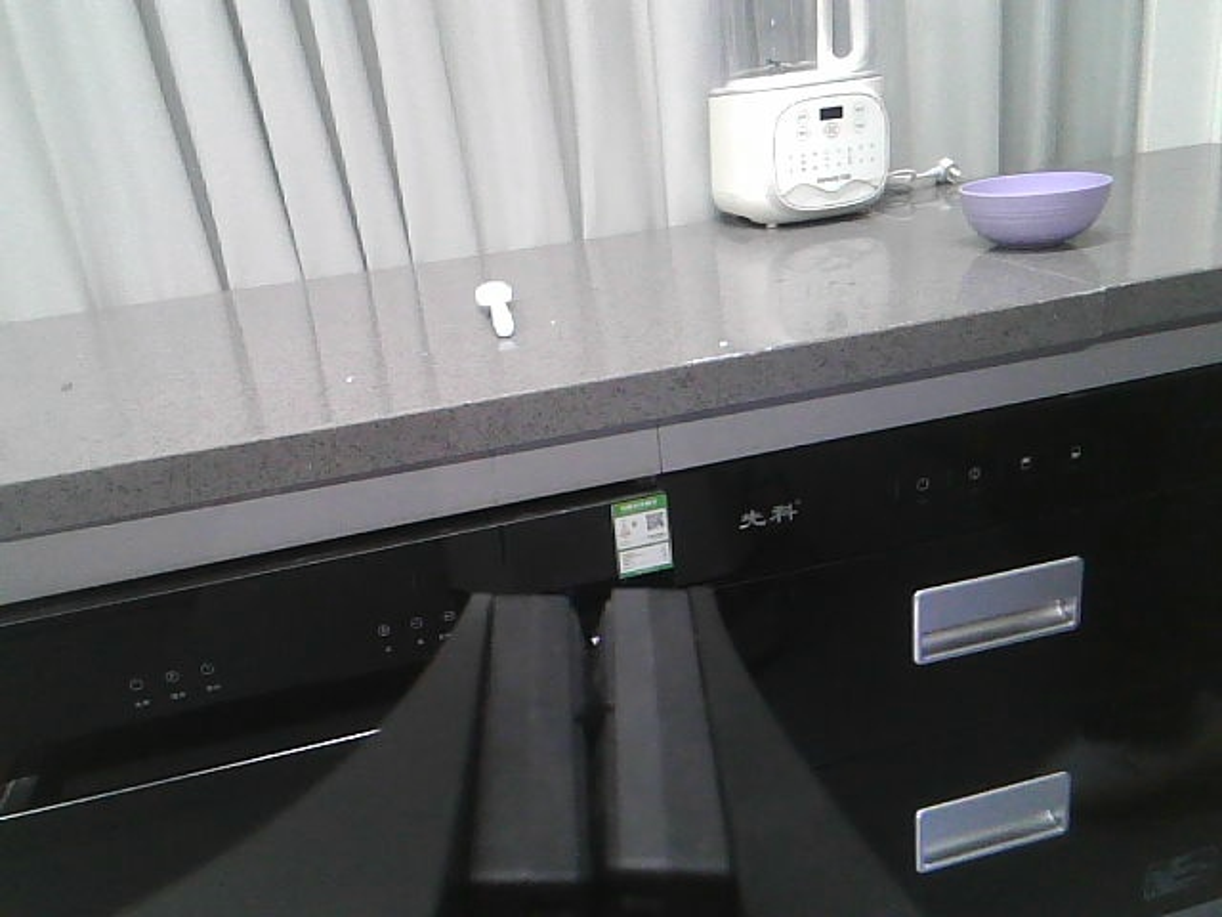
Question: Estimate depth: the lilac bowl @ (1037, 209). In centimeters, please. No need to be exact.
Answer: Approx. 86 cm

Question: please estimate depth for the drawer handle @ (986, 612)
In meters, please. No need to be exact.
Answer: Approx. 0.84 m

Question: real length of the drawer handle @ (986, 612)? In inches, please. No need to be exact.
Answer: Approx. 6 in

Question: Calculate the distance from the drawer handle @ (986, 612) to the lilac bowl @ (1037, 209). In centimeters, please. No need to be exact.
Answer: Approx. 37 cm

